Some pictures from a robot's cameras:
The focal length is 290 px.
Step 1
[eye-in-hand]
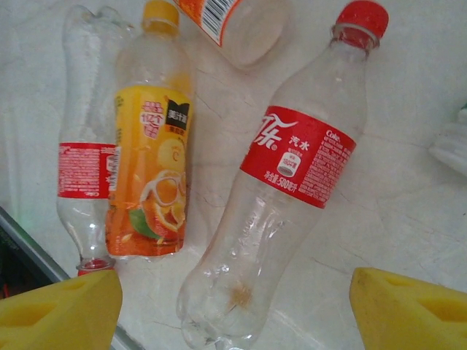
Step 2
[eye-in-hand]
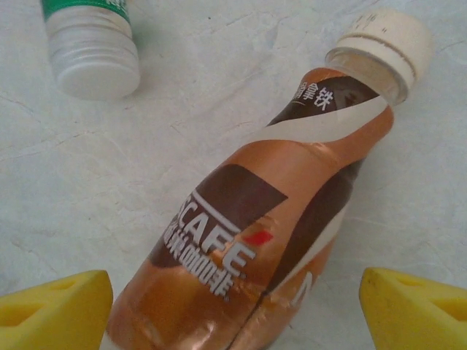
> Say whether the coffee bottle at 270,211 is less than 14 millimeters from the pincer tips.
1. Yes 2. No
2
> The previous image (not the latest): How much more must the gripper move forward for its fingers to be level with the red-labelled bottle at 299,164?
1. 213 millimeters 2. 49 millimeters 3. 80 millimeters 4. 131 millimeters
3
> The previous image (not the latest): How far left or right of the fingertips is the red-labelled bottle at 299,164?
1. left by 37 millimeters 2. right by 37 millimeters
2
